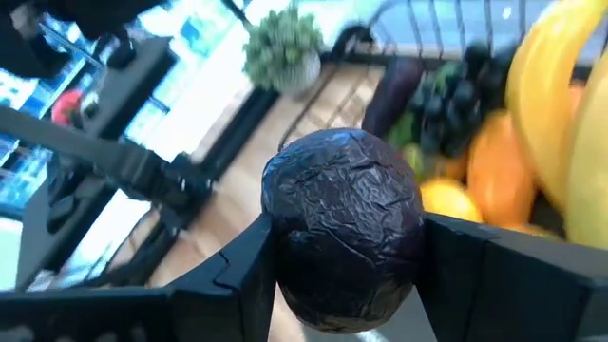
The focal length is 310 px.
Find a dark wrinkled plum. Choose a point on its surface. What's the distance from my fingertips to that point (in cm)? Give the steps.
Where the fingertips would meet: pixel (339, 224), depth: about 10.9 cm
Dark wrinkled plum: pixel (344, 223), depth: about 8.2 cm
Forward = object depth - fingertip depth = 8.2 - 10.9 = -2.7 cm
Right of the fingertips: about -0.1 cm
Down from the fingertips: about -0.5 cm
Distance = sqrt(forward^2 + right^2 + down^2) = sqrt((-2.7)^2 + (-0.1)^2 + (-0.5)^2) = 2.7 cm
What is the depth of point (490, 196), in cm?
25.3
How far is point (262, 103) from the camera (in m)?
0.62
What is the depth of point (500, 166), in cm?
25.4
